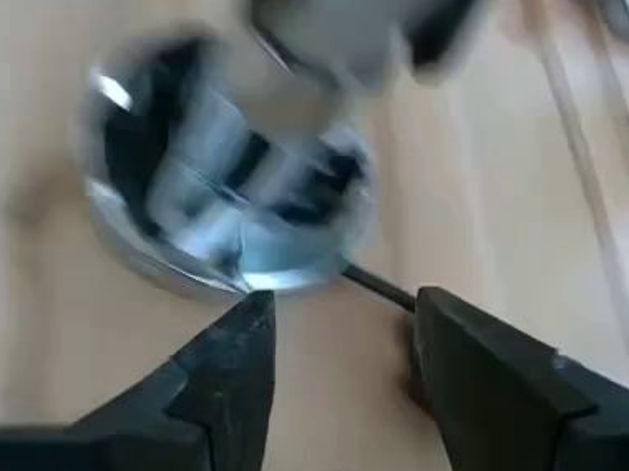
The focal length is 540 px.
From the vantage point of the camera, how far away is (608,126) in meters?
0.300

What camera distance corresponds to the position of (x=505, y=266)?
23.2 centimetres

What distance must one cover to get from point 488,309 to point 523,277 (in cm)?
2.6

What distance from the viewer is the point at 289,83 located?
0.118 metres

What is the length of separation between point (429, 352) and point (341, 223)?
0.306 ft

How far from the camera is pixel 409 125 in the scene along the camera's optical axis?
23.9 cm

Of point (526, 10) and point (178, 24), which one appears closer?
point (178, 24)

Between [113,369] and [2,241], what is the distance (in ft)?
0.162

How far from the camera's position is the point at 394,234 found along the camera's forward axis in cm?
21.4

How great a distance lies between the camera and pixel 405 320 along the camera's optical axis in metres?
0.202

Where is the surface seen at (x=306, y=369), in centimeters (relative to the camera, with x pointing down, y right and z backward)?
(4.4, -0.3, -17.9)

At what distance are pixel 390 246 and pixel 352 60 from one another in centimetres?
11.1

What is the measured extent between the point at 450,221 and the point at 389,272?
4.1cm

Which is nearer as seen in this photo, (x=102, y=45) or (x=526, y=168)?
(x=102, y=45)

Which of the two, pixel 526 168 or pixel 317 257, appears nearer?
pixel 317 257

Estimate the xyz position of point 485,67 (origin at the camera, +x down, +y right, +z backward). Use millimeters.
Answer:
(-85, 86, -275)

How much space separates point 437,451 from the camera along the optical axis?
0.187 metres

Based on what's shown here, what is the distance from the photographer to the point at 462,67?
26.8 cm

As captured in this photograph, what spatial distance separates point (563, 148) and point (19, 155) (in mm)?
245

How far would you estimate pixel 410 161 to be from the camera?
0.231 meters

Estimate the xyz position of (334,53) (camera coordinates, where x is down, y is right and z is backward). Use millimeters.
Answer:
(-36, 4, -108)

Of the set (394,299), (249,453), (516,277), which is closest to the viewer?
(249,453)

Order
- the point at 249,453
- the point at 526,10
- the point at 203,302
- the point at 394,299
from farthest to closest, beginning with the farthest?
the point at 526,10 > the point at 394,299 > the point at 203,302 > the point at 249,453
